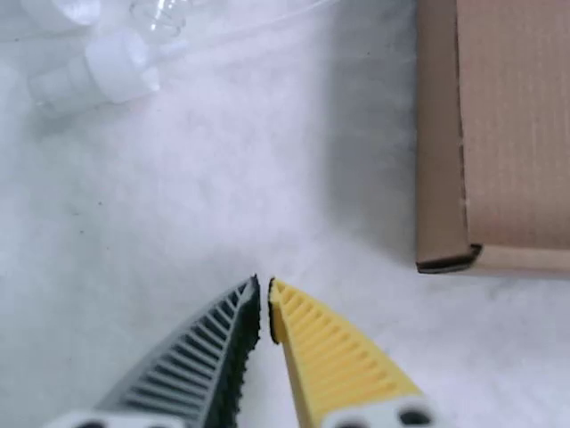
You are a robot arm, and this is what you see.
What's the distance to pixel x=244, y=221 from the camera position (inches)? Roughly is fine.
Roughly 6 inches.

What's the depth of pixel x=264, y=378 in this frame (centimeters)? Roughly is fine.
Close to 15 centimeters.

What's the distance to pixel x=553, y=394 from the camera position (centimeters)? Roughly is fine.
Looks like 14 centimeters.

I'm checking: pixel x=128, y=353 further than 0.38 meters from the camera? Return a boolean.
False

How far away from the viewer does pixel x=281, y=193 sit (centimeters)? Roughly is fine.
Somewhere near 15 centimeters.

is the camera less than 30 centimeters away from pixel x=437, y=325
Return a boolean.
True

